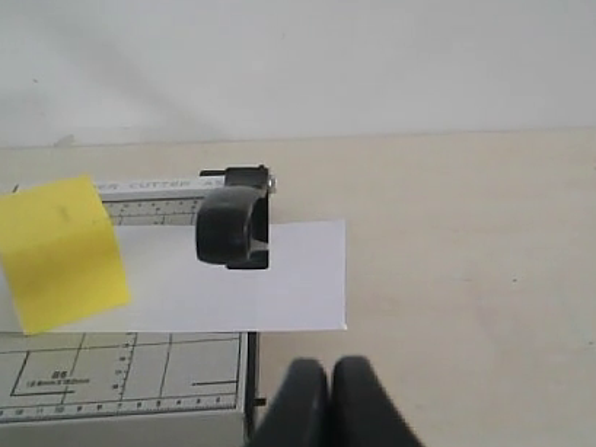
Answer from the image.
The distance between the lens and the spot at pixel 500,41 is 0.618m.
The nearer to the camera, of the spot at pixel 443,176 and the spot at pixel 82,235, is the spot at pixel 82,235.
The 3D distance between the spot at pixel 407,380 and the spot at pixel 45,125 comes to 0.436m.
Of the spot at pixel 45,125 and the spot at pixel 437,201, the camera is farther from the spot at pixel 45,125.
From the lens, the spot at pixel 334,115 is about 0.669m away.
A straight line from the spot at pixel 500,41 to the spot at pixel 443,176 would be 0.128m long.
